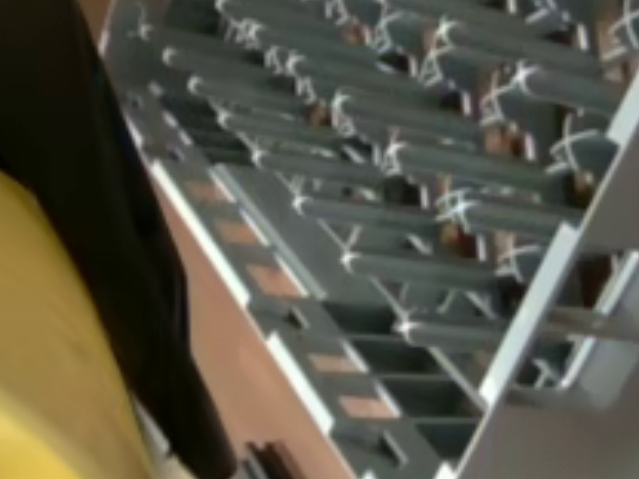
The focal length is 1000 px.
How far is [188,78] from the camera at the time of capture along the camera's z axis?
65.1 cm

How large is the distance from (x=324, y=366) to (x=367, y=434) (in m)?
0.04

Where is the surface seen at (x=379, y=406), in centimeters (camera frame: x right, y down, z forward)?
(2.4, 7.1, 43.6)

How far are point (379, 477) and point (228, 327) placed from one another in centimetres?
32.5

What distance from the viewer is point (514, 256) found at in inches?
17.07

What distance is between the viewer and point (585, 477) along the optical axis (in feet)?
1.24

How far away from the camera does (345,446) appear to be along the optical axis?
40.8 cm

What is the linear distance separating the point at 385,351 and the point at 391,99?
134 mm

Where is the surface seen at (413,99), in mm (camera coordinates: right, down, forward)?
(46, -73, 527)

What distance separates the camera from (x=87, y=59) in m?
0.14

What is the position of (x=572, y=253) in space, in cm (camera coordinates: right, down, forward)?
(7.6, 0.4, 31.9)

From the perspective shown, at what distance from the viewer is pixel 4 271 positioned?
0.313 feet

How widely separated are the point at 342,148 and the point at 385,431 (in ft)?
0.68

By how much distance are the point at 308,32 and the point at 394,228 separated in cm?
15.2

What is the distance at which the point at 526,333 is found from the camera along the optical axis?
0.33 meters

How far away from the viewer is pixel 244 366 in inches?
26.80

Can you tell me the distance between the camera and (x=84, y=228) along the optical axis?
0.12 meters

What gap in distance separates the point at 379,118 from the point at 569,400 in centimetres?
16.9
